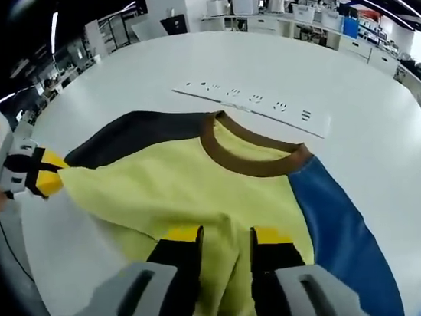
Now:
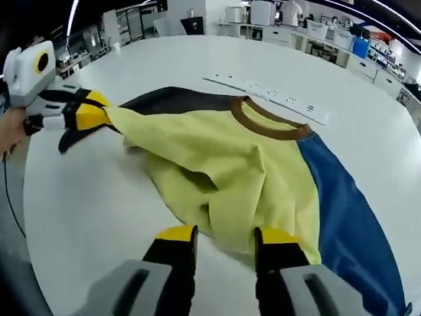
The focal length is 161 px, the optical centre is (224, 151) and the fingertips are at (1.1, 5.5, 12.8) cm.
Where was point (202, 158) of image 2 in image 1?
[166, 222]
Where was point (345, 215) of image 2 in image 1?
[348, 271]
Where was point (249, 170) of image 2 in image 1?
[221, 245]
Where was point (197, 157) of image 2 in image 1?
[161, 220]
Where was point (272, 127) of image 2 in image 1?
[255, 158]
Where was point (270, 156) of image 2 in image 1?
[249, 207]
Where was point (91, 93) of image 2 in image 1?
[45, 154]
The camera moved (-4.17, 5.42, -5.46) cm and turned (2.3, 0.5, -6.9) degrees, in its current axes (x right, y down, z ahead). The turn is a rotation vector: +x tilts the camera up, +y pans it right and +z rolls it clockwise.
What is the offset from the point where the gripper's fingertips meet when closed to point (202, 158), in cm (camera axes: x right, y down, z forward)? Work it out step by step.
Match in image 1: (166, 222)
Lens distortion: too large to triangulate
Depth by eye ≈ 16.9 cm
Right of the camera = (x - centre x) · depth / focal length = (202 - 224) · 16.9 / 161 = -2.3 cm
Down from the camera = (y - centre y) · depth / focal length = (158 - 151) · 16.9 / 161 = 0.7 cm
Offset = (right, down, depth) - fingertips = (-2.3, 0.7, 16.9) - (1.1, 5.5, 12.8) = (-3.4, -4.8, 4.1) cm
Would closing now pinch that exact spot? no
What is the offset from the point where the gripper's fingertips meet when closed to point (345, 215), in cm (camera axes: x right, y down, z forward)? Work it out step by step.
Match in image 1: (348, 271)
Lens distortion: too large to triangulate
Depth by eye ≈ 13.7 cm
Right of the camera ≈ 14.1 cm
Down from the camera ≈ 7.4 cm
Offset = (right, down, depth) - fingertips = (14.1, 7.4, 13.7) - (1.1, 5.5, 12.8) = (13.0, 1.9, 0.9) cm
Would closing now pinch that exact spot? no
